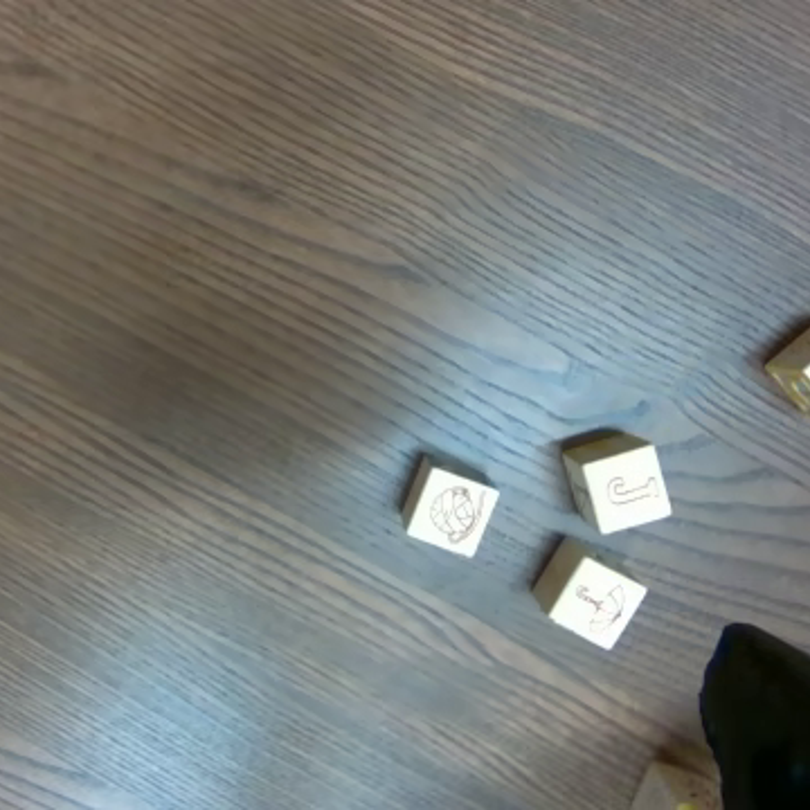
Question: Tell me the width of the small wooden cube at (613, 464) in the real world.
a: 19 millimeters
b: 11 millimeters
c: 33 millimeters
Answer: c

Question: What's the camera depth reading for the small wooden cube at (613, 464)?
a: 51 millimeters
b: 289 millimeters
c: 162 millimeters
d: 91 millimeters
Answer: b

